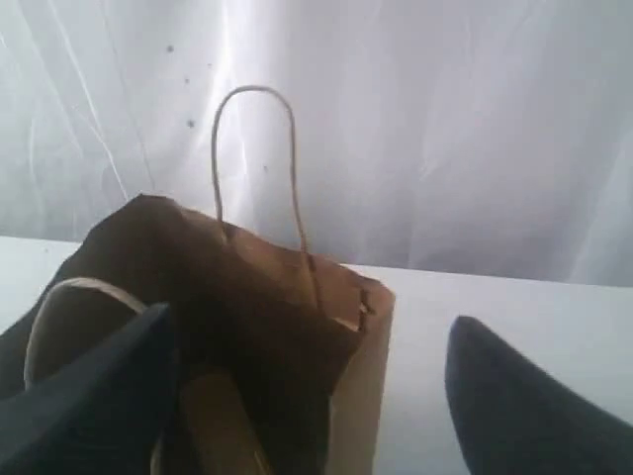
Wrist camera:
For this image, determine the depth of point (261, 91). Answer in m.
0.610 m
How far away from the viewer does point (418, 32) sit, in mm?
527 mm
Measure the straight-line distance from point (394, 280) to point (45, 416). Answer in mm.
600 mm
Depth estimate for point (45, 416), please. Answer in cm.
6.9 cm
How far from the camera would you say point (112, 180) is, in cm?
78.8 cm
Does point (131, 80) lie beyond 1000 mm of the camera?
no
